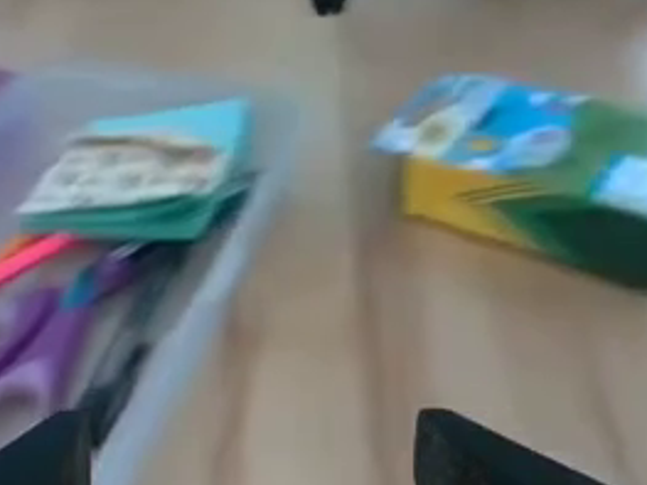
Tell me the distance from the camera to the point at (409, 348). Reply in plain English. Around 27.5 cm.
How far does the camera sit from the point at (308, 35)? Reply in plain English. 45.3 cm from the camera.
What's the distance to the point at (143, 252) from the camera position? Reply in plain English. About 29.7 cm.
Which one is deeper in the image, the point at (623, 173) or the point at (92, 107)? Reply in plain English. The point at (92, 107) sits farther back.
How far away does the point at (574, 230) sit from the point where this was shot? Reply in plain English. It's 29.7 cm away.
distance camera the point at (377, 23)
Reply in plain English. The point at (377, 23) sits about 46.1 cm away.
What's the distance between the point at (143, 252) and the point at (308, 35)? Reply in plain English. It comes to 20.4 cm.
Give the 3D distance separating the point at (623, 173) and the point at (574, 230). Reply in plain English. My estimate is 2.6 cm.
